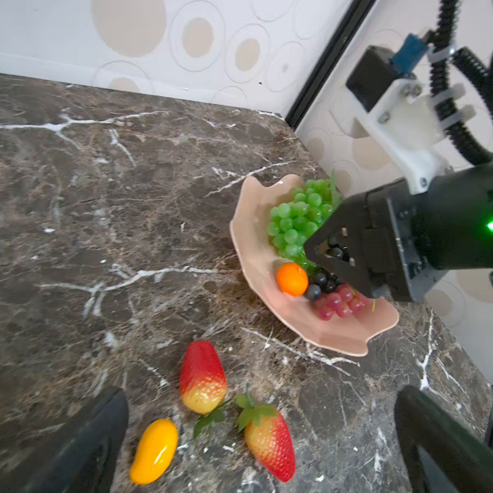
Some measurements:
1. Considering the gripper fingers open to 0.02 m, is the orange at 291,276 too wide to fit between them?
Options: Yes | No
Yes
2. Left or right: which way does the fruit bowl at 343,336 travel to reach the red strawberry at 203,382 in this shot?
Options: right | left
left
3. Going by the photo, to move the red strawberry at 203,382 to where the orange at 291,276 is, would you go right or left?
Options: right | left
right
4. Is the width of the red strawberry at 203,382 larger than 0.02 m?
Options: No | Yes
Yes
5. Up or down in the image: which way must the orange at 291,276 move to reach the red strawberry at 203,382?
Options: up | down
down
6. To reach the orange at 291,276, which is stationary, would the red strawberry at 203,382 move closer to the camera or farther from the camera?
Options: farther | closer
farther
